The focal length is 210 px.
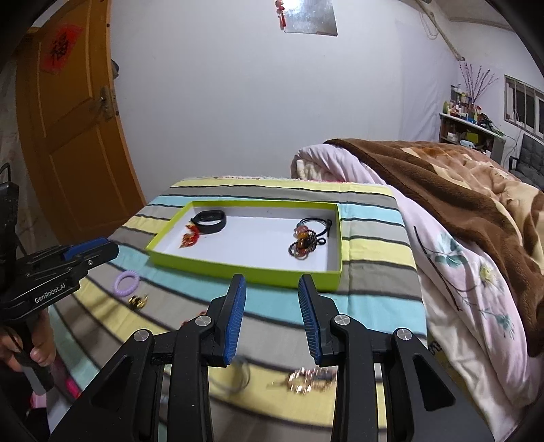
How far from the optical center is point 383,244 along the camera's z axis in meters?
0.28

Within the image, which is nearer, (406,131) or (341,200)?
(341,200)

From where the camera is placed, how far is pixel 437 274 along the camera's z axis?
0.30 meters

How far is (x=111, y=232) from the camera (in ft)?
3.60

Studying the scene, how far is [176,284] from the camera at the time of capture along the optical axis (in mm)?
264

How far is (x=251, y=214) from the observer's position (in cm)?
37.5

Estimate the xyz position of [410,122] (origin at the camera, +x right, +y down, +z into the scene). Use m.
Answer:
(1.276, -0.957, 1.406)

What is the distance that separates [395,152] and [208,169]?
1.15 meters

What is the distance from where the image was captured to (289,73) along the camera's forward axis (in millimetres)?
1076

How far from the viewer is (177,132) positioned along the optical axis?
3.816 ft

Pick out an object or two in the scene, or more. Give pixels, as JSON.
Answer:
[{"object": "brown blanket", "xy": [458, 190]}, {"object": "lilac ring", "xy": [127, 283]}, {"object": "gold-toned chain", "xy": [307, 378]}]

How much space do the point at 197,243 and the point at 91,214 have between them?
124.1cm

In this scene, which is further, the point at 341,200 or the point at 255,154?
the point at 255,154

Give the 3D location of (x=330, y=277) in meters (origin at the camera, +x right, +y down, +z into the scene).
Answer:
(0.066, 0.054, 0.218)

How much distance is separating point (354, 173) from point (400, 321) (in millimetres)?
464

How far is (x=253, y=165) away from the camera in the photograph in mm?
1400

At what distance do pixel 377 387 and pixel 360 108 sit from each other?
165.6 cm

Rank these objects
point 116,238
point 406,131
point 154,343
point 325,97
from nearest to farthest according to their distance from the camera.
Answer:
1. point 154,343
2. point 116,238
3. point 325,97
4. point 406,131
